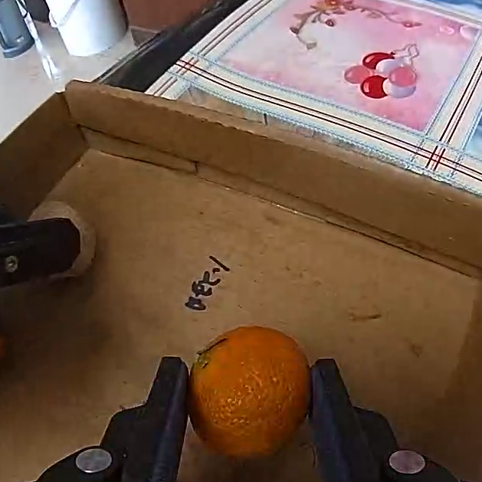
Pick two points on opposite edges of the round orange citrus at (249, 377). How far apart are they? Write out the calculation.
True size ≈ 3.3 cm
Endpoints: (249, 326), (249, 457)
Size in the image = 457 - 326 = 131 px
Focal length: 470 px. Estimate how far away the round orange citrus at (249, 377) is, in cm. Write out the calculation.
Depth = focal length · true size / size in the image = 470 · 3.3 / 131 = 11.8 cm
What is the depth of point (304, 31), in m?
0.27
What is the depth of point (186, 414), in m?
0.11
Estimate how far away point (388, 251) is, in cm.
17.0
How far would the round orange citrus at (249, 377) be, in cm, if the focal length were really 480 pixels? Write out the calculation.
Depth = focal length · true size / size in the image = 480 · 3.3 / 131 = 12.1 cm
